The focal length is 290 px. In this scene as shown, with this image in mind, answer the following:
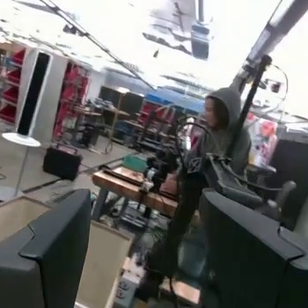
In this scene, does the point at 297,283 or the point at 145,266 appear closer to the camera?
the point at 297,283

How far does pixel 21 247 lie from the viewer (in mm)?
60

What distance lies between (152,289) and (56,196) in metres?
2.93

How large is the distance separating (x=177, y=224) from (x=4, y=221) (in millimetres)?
403

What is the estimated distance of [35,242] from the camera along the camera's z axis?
0.06m

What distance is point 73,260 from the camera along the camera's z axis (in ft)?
0.25

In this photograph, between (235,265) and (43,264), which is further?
(235,265)

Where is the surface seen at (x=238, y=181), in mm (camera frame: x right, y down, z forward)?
(155, 51, 548)

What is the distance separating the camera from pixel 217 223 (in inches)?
3.58

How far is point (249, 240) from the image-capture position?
74 mm

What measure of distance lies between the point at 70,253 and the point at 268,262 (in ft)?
0.16

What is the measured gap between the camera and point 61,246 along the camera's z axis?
6.7cm

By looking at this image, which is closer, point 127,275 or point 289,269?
point 289,269

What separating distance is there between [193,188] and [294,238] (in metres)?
0.60

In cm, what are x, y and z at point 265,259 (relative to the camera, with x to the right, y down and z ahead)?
(2.5, 2.4, 6.8)

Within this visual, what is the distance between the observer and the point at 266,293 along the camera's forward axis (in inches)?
2.68

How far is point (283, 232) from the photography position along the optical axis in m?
0.07

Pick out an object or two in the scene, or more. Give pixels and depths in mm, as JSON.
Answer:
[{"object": "basket", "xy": [107, 256], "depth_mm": 658}]
